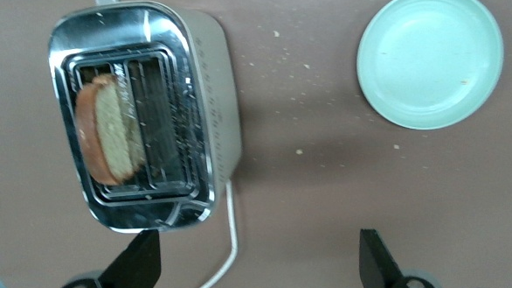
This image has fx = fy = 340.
Should a rope on the mint-green plate at (430,55) be pulled leftwards to centre it in the frame?
A: yes B: no
-> A
If only the gripper can be moved, which way, left or right, should it go in the camera image to line up with the bread slice at (107,128)?
A: right B: left
-> B
If a wipe transition reveals the image starting from the right edge, is the gripper revealed before or after the bread slice at (107,128)?
A: after B: before
-> B
